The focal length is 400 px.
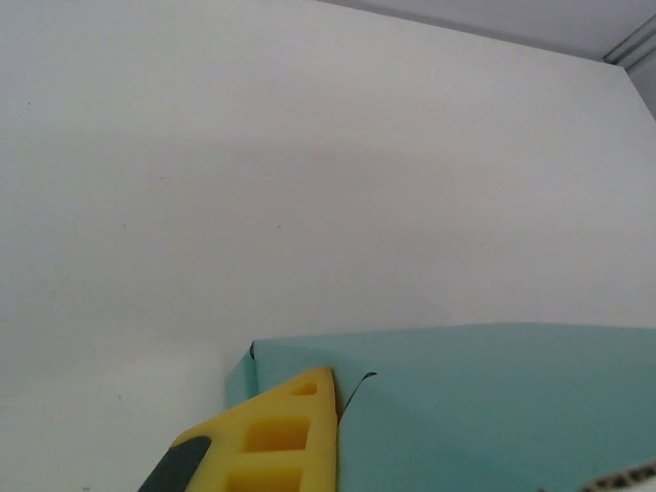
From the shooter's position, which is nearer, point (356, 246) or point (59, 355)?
point (59, 355)

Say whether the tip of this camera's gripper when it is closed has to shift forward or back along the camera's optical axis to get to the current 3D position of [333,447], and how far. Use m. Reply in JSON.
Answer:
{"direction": "back", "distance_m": 0.032}

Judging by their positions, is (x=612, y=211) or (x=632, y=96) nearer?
(x=612, y=211)

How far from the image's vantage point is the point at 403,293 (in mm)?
250

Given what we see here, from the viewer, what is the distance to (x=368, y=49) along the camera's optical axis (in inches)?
13.05

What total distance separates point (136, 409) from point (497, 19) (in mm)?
488

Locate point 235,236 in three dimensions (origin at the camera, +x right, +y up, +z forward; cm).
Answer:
(-4.9, 0.5, 22.0)

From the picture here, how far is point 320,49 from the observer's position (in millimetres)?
307

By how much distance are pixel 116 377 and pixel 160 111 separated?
147 millimetres

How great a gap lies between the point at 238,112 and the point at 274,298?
122mm

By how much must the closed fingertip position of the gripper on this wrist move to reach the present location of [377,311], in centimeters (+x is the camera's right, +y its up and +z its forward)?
(2.9, -0.4, 14.5)

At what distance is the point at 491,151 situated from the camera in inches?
13.63

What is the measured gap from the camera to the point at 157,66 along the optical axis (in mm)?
242

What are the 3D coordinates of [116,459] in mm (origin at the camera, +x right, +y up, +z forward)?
(-84, -86, 161)

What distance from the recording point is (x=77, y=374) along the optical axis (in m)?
0.167

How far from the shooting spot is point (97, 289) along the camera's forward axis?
0.182m

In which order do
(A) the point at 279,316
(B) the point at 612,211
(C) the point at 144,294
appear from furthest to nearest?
(B) the point at 612,211, (A) the point at 279,316, (C) the point at 144,294

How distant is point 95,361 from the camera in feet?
0.561

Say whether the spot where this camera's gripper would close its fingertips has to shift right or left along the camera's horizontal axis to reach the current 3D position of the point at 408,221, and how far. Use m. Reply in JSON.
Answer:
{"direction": "right", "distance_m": 0.055}

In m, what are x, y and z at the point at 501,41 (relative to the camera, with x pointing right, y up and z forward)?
(0.191, 0.221, 0.431)

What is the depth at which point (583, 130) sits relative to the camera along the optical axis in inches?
16.83

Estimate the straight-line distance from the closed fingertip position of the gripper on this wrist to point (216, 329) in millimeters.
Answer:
117

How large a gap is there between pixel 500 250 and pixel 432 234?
63 mm

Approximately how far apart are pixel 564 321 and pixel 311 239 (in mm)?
205

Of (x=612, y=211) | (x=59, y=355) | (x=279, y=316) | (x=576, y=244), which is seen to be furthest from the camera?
(x=612, y=211)

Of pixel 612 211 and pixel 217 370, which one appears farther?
pixel 612 211

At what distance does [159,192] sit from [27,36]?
0.112m
